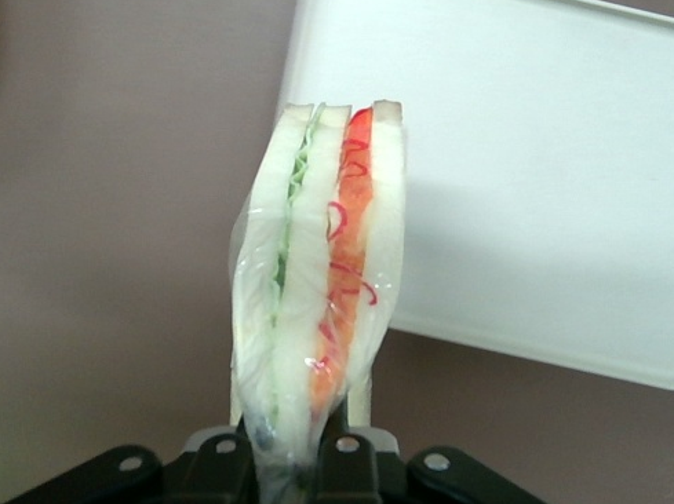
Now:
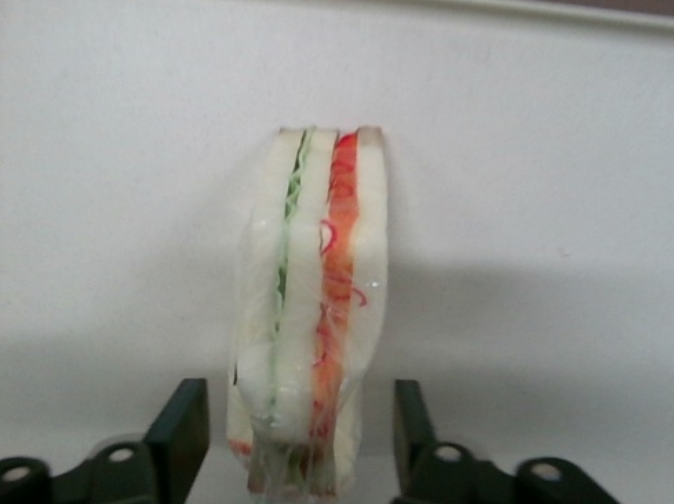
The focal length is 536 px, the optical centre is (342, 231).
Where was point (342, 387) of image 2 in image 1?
moved
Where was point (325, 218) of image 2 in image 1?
moved
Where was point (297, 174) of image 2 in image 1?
moved
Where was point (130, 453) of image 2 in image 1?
on the gripper
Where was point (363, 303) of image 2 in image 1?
moved
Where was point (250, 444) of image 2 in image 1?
moved
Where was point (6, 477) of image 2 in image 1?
on the gripper
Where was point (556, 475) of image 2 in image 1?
on the gripper
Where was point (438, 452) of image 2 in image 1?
on the gripper
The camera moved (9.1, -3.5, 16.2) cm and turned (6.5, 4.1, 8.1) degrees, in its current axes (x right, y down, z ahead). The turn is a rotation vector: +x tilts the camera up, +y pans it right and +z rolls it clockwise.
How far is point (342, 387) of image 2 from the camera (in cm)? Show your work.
In image 1: it moved, so can't triangulate
Depth ≈ 15.4 cm
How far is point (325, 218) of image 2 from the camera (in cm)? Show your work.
In image 1: it moved, so can't triangulate
Depth ≈ 16.9 cm
